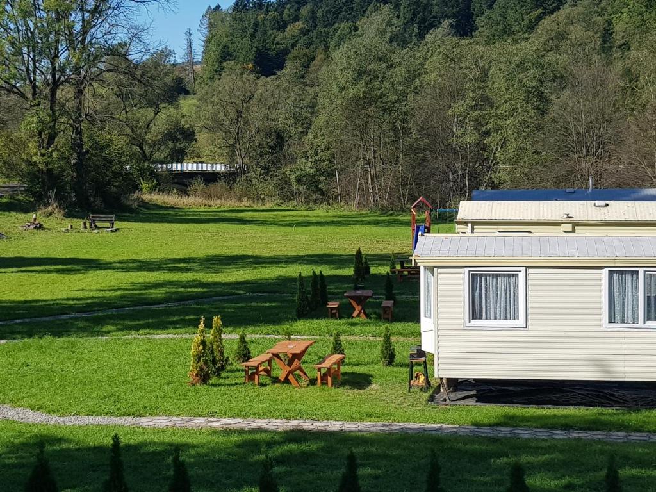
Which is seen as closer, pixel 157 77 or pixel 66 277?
pixel 66 277

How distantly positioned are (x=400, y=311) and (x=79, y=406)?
1086 centimetres

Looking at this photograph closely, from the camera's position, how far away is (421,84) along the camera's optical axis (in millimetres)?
67688

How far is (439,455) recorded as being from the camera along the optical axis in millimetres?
10617

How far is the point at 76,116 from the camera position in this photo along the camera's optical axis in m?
51.2

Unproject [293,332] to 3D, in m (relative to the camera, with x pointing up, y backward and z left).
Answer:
(-2.03, -20.14, 0.81)

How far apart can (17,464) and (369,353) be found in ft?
28.9

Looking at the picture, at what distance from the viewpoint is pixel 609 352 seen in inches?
566

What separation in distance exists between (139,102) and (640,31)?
42.8 meters

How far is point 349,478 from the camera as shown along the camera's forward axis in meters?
7.36

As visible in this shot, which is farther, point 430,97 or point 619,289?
point 430,97

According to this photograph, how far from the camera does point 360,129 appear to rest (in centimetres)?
6775

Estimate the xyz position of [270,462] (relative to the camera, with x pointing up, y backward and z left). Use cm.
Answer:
(-187, -741, 50)

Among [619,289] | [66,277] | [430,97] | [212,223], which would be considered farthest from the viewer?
[430,97]

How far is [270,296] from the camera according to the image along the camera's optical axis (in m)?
25.8

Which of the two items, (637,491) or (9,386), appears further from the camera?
(9,386)

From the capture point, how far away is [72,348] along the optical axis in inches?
730

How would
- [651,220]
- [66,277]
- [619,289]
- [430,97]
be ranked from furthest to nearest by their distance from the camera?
1. [430,97]
2. [66,277]
3. [651,220]
4. [619,289]

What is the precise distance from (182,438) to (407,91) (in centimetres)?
5852

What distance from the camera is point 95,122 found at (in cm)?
5225

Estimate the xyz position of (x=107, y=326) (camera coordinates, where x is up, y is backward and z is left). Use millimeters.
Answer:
(-1979, -21094, 5434)

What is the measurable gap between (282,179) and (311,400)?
6433 centimetres

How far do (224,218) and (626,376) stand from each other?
44.8 meters
